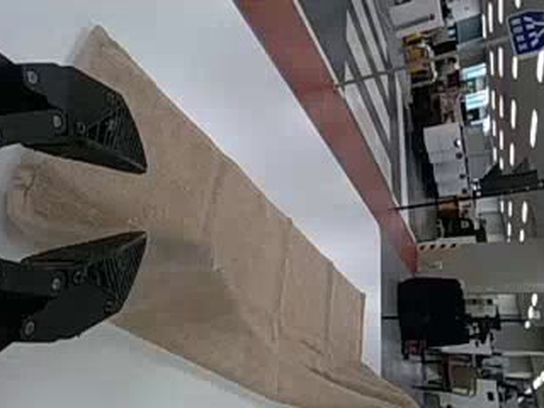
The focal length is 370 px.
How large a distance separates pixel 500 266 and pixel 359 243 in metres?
5.83

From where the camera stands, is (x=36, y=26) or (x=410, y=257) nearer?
(x=36, y=26)

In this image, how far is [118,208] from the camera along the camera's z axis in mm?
317

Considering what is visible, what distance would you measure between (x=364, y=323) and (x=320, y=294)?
0.28 meters

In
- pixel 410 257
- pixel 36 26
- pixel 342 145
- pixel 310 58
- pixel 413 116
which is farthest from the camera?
pixel 413 116

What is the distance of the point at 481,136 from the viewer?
25.956 ft

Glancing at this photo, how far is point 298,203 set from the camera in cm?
65.4

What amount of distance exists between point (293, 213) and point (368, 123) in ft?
14.44

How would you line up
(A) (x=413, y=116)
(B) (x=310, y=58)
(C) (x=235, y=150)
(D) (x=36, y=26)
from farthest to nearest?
(A) (x=413, y=116), (B) (x=310, y=58), (C) (x=235, y=150), (D) (x=36, y=26)

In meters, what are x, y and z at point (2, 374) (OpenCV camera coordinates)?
(-0.172, 0.109, 0.233)

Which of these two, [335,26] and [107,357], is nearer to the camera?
[107,357]

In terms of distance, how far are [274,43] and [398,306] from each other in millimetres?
3593

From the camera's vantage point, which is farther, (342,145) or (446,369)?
(446,369)

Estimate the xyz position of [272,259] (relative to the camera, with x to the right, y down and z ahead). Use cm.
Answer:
(0.1, 8.2, 54.6)

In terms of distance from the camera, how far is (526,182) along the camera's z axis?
4.55 meters

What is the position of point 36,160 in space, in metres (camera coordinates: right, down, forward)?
(-0.171, -0.032, 0.266)

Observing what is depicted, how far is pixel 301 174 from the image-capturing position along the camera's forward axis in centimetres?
68.1

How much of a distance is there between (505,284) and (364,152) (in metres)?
3.27

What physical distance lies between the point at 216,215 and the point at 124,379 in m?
0.19

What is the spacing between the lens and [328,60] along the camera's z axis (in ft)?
11.96

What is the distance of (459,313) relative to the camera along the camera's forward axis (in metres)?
4.20

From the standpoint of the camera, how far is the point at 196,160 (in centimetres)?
41.3

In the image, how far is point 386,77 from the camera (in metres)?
6.42
